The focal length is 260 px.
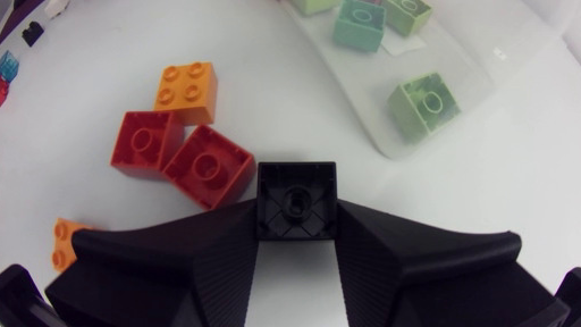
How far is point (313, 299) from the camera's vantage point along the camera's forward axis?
0.361ft

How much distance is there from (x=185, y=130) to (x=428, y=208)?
143 millimetres

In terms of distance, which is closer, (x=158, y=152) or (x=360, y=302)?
(x=360, y=302)

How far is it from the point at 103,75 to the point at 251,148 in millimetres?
144

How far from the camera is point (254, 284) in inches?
4.43

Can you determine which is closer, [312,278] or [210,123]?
[312,278]

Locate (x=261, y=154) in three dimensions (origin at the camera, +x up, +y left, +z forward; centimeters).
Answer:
(0.4, 1.5, 13.6)

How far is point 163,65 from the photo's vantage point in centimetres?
16.0

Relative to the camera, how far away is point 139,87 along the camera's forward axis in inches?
6.03

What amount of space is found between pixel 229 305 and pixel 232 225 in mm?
24

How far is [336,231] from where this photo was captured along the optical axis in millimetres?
95

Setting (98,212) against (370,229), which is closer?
(370,229)

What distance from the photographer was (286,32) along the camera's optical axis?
0.171m

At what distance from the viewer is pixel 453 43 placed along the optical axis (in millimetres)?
172

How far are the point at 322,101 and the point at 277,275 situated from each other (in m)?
0.099

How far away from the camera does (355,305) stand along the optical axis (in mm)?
69

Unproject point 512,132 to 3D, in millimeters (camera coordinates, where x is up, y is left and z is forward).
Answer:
(19, -170, 143)
